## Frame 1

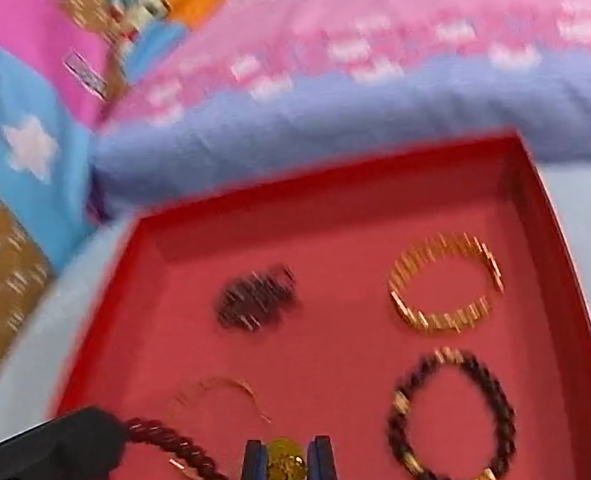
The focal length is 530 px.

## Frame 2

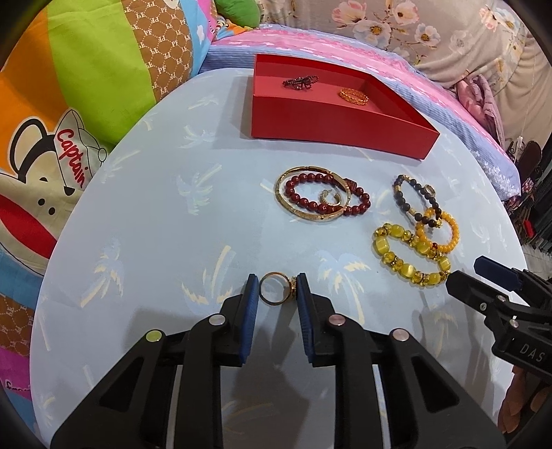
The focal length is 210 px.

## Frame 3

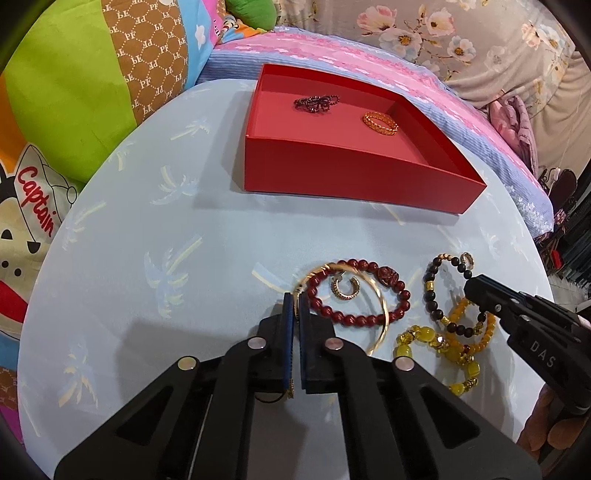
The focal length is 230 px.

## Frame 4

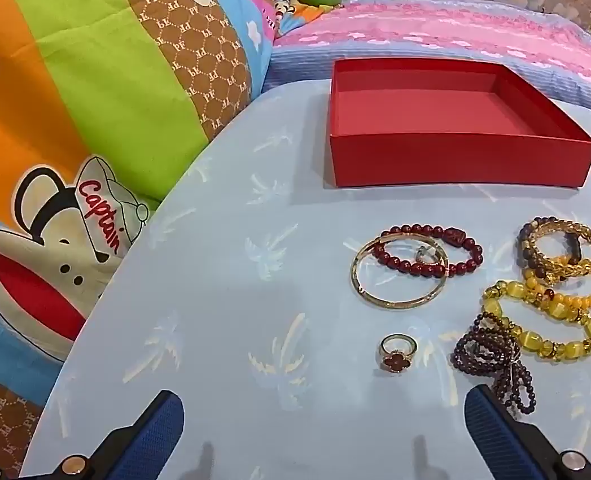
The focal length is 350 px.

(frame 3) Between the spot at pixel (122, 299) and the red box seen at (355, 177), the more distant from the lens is the red box seen at (355, 177).
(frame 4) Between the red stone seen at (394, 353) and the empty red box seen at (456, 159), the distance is 6.7in.
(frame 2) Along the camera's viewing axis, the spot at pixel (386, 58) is 28.1in out.
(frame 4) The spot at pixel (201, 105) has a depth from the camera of 15.4in.
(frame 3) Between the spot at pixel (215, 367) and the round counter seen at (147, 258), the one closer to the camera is the spot at pixel (215, 367).
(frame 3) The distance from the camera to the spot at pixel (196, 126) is 8.4in.
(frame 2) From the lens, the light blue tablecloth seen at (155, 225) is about 5.6in away.
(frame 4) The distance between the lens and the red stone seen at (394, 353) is 6.4in.
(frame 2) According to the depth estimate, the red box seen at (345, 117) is 7.4in from the camera.
